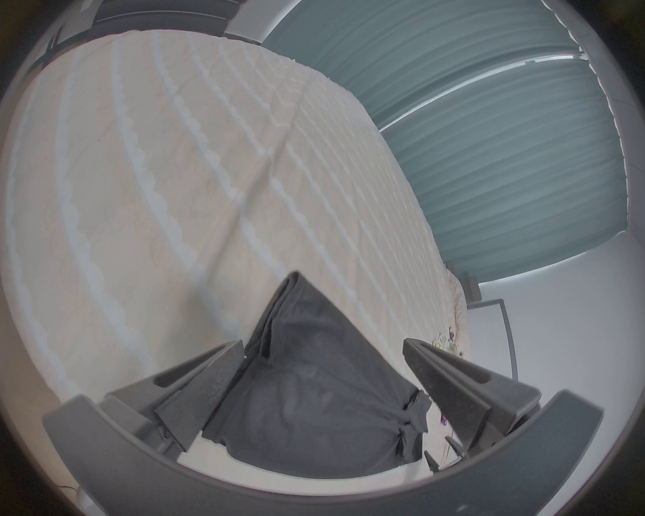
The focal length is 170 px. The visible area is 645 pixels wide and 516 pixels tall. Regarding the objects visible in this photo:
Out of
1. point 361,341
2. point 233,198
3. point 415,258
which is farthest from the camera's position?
point 415,258

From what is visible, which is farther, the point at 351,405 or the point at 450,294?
the point at 450,294

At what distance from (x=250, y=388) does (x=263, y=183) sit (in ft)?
0.737

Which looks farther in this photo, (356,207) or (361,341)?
(356,207)

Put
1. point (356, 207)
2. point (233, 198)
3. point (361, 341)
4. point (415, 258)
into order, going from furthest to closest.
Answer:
point (415, 258), point (356, 207), point (361, 341), point (233, 198)

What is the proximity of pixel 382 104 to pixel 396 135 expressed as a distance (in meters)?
0.286

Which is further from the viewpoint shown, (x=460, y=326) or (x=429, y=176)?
(x=429, y=176)

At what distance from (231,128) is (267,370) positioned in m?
0.296

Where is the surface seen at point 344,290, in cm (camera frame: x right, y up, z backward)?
(3.5, -5.0, -26.8)

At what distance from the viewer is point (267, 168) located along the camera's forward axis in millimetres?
208

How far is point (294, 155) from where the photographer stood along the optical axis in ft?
0.880

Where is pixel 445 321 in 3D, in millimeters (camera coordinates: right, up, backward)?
(682, -350, -805)

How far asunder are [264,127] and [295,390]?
36.2cm

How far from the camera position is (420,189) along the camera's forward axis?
135.1cm

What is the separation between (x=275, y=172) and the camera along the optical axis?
8.93 inches

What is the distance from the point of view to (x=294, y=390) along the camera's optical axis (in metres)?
0.152

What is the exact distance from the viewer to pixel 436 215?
140.7cm

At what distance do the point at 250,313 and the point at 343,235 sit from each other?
0.675 feet

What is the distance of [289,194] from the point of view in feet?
0.774

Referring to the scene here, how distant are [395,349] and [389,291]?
0.432 ft

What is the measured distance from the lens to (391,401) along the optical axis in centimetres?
26.8

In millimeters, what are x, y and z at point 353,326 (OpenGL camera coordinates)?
(46, -102, -246)

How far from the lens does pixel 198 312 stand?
12.1 cm
